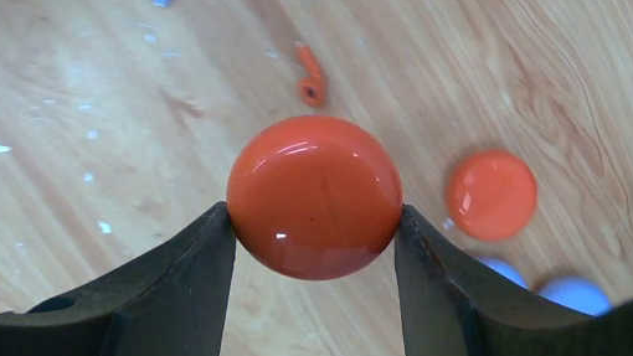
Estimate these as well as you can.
Query: Width across the orange-red puck seen at (490, 194), please.
Result: 47 mm
